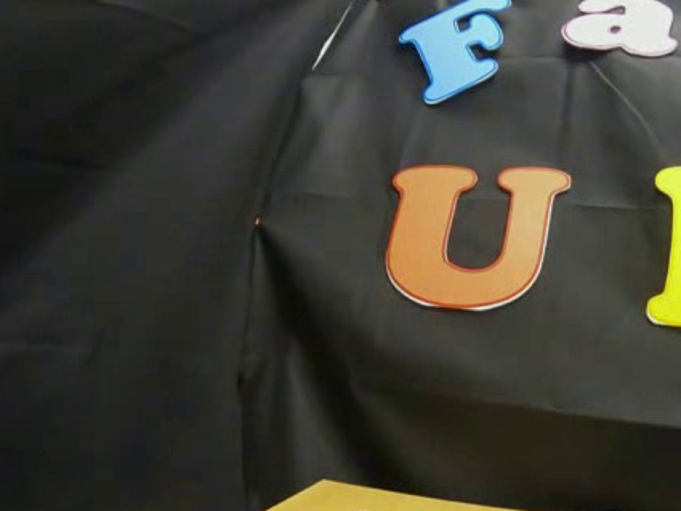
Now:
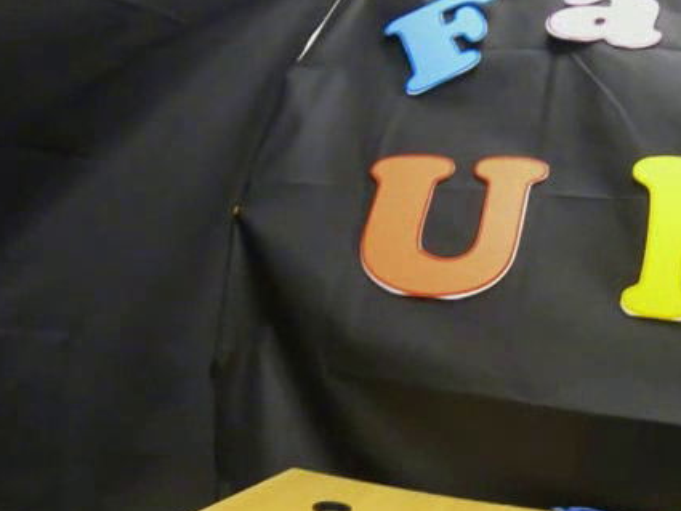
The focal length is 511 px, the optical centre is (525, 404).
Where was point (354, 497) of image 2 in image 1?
[389, 508]
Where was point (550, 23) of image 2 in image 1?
[566, 31]
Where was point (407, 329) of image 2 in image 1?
[436, 340]
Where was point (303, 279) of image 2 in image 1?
[329, 291]
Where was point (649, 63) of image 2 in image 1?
[666, 71]
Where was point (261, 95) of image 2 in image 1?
[278, 106]
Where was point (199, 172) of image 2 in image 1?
[219, 184]
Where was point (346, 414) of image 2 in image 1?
[377, 426]
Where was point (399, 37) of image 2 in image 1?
[414, 46]
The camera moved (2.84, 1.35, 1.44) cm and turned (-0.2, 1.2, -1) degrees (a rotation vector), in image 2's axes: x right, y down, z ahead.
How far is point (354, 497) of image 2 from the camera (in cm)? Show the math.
Match in image 1: (389, 508)
Lens distortion: too large to triangulate
Depth: about 68.5 cm
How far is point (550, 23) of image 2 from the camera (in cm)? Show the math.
Match in image 1: (566, 31)
Lens distortion: too large to triangulate
Depth: about 74.1 cm
